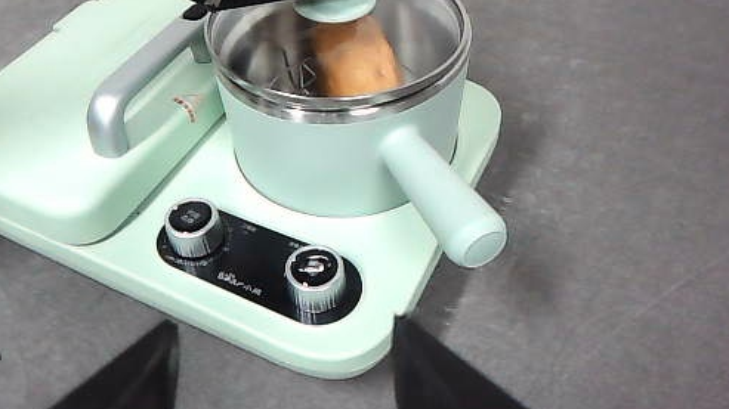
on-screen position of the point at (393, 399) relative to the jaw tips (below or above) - Below.
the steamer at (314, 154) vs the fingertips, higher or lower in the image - Higher.
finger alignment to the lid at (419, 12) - Right: 86 mm and up: 20 mm.
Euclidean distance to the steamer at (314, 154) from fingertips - 254 mm.
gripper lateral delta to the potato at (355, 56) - Right: 44 mm.
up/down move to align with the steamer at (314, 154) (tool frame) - Down: 49 mm.
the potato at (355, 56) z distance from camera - 395 mm.
